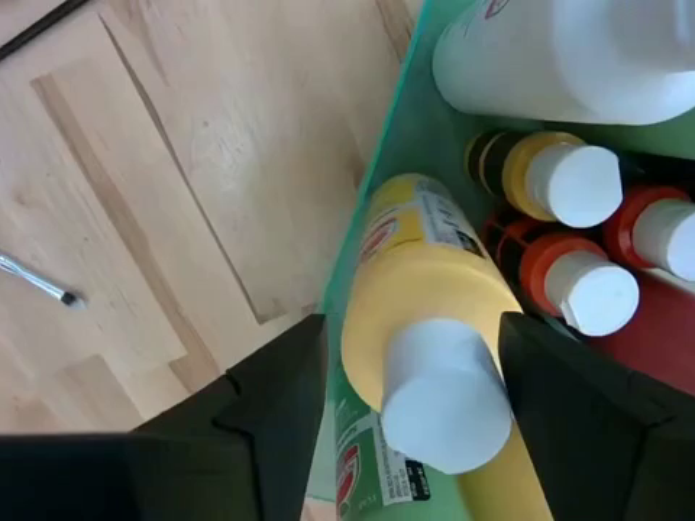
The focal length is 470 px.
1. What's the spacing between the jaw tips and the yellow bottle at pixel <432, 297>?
That's about 1.2 cm.
